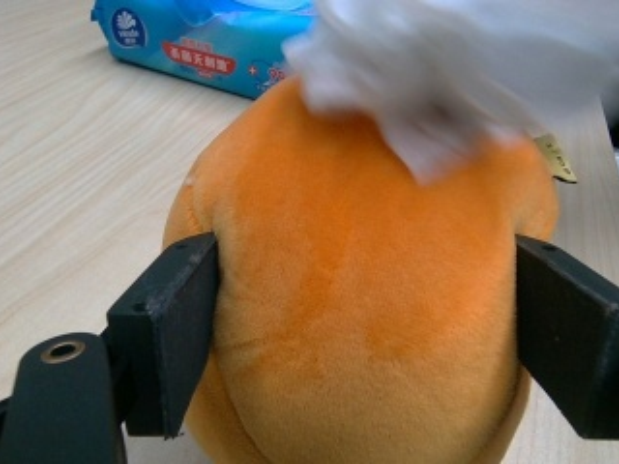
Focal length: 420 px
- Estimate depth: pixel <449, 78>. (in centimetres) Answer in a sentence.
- Pixel <449, 78> lies at roughly 8.2 cm from the camera.
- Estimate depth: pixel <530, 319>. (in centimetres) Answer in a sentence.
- Pixel <530, 319> lies at roughly 8.2 cm from the camera.
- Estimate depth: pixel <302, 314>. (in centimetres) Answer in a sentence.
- Pixel <302, 314> lies at roughly 7.8 cm from the camera.
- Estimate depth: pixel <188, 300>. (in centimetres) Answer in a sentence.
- Pixel <188, 300> lies at roughly 7.5 cm from the camera.
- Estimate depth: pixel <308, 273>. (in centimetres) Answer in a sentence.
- Pixel <308, 273> lies at roughly 8.0 cm from the camera.
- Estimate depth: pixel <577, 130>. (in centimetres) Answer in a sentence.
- Pixel <577, 130> lies at roughly 31.8 cm from the camera.
